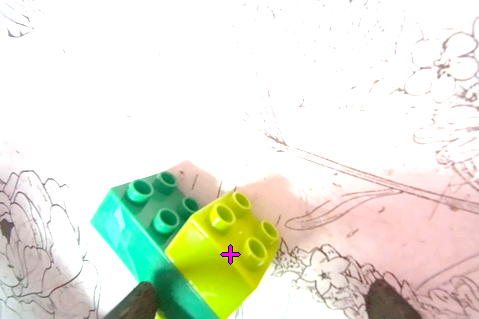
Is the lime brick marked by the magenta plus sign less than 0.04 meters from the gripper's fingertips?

yes

